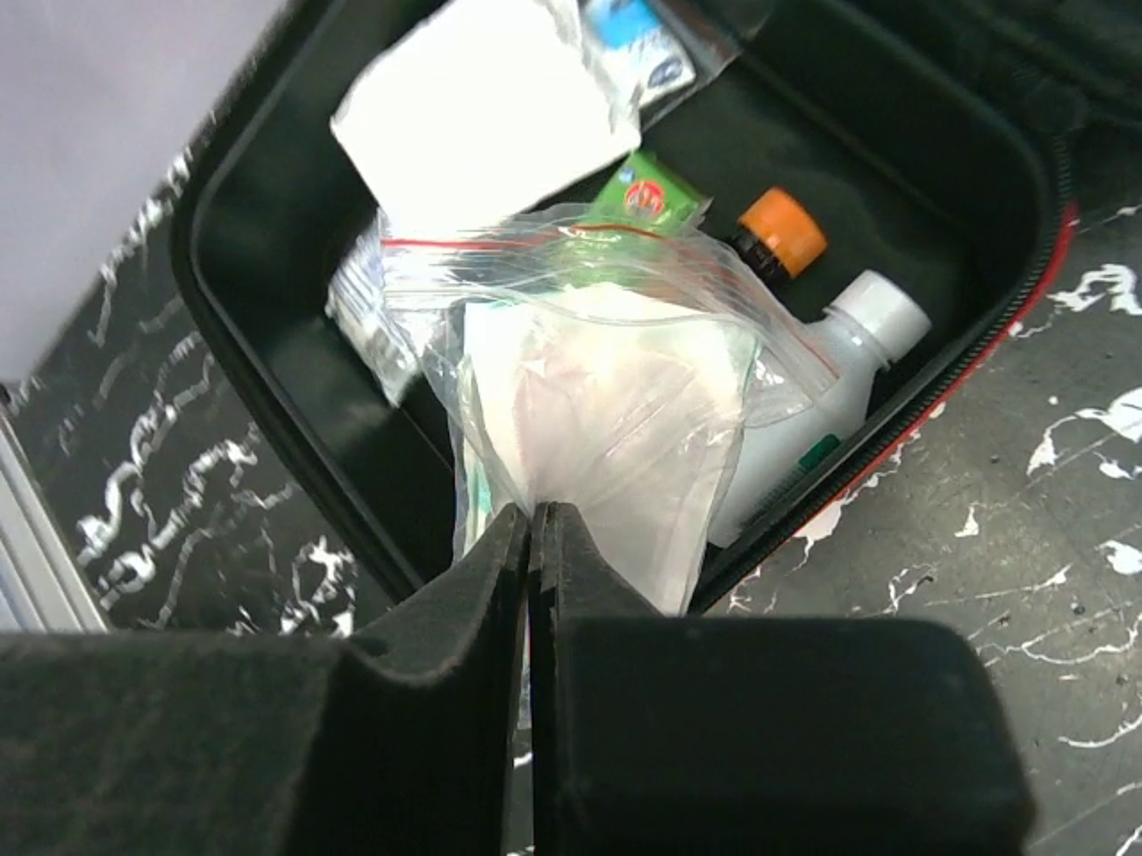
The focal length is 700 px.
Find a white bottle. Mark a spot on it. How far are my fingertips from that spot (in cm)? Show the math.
Where the fingertips would meet: at (534, 513), depth ≈ 14.9 cm
White bottle: at (875, 321), depth ≈ 21.9 cm
Forward = object depth - fingertip depth = 21.9 - 14.9 = 7.0 cm
Right of the fingertips ≈ 10.3 cm
Down from the fingertips ≈ -5.2 cm
Total distance = √(forward² + right² + down²) = √(7.0² + 10.3² + (-5.2)²) = 13.5 cm
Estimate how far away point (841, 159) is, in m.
0.260
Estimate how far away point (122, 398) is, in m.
0.421
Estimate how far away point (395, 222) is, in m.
0.281
